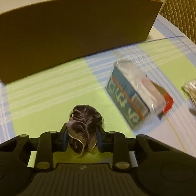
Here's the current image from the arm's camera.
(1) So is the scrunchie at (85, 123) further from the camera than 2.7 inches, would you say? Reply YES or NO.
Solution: YES
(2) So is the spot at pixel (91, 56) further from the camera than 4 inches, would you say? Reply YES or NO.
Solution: YES
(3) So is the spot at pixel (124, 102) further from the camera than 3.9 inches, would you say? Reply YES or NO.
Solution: YES
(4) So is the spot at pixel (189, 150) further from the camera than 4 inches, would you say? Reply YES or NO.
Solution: YES
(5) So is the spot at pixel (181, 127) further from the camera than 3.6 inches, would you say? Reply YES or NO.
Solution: YES
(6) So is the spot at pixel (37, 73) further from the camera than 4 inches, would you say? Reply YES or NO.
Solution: YES
